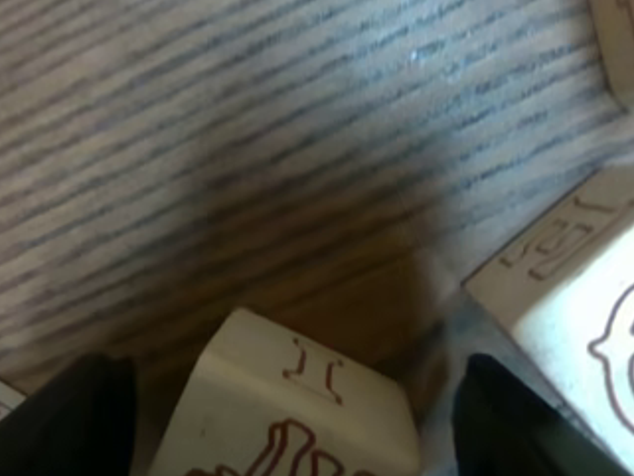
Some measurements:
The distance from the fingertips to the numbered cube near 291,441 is 2 centimeters.
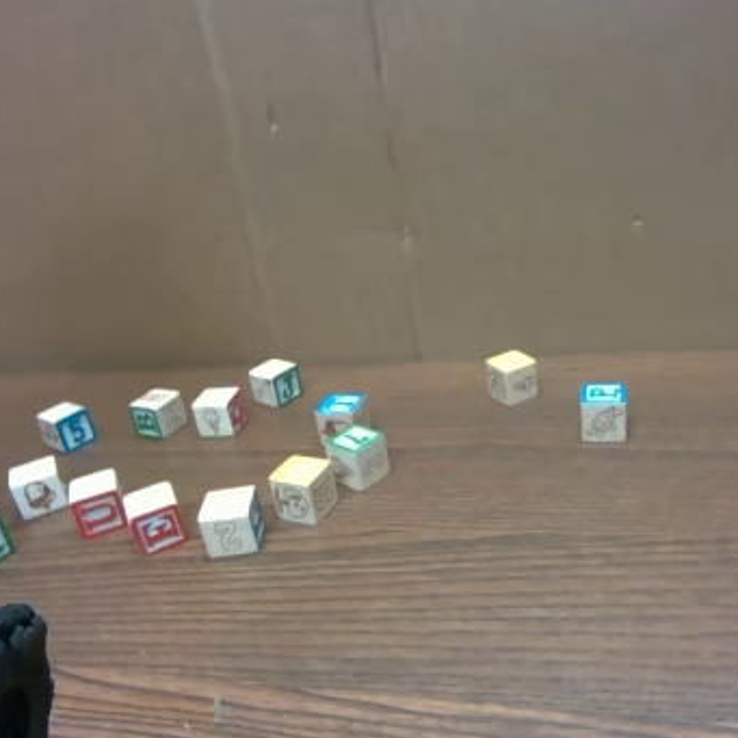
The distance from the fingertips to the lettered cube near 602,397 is 40 centimeters.
